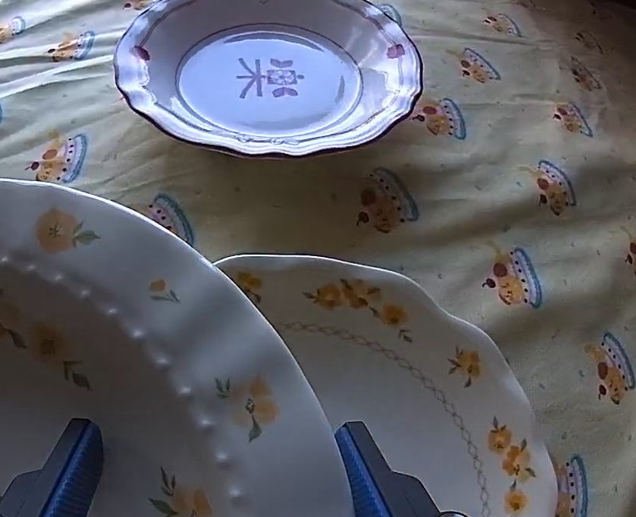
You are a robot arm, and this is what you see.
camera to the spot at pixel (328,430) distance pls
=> around 9.6cm
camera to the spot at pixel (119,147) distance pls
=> around 24.9cm
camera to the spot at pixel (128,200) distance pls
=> around 23.2cm
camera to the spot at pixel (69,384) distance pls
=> around 10.8cm
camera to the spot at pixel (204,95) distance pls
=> around 26.6cm
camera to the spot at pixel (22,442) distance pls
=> around 10.4cm
